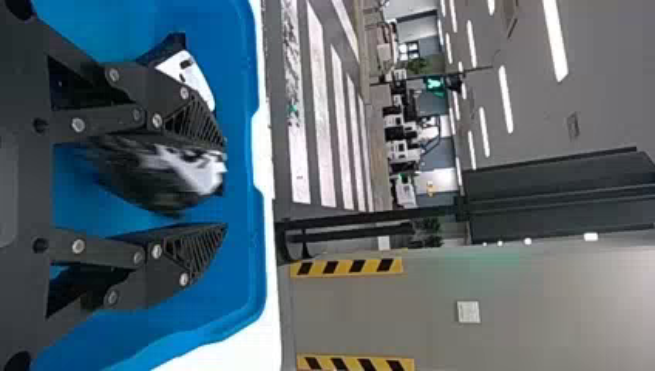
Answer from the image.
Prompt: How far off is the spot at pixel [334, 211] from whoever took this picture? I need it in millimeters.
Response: 3744 millimeters

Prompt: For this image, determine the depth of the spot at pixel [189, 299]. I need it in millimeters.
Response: 292 millimeters

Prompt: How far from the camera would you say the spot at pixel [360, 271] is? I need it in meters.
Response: 2.284 meters

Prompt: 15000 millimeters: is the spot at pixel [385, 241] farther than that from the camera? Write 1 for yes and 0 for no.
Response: 0

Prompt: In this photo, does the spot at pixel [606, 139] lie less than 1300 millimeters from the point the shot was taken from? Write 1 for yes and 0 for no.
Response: 0

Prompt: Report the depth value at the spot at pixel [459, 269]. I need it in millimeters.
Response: 2103 millimeters

